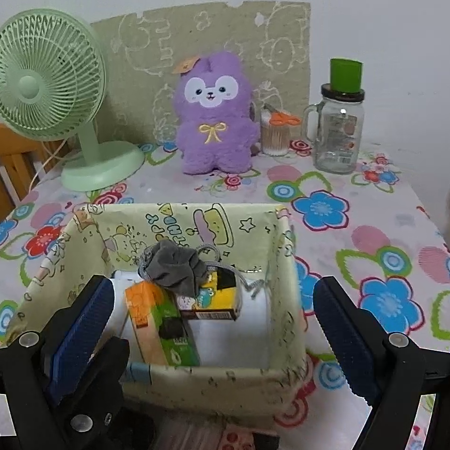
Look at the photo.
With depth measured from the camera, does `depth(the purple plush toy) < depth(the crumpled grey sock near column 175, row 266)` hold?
No.
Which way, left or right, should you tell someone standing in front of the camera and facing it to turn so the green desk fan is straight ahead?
Right.
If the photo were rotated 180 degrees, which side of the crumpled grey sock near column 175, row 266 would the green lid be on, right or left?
Left.
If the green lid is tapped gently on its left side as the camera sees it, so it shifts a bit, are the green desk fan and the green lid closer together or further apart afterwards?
Further apart.
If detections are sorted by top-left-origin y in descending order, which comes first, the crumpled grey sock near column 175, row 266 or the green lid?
The crumpled grey sock.
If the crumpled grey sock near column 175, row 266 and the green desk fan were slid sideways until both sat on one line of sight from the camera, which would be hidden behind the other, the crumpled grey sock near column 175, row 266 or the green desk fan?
The green desk fan.
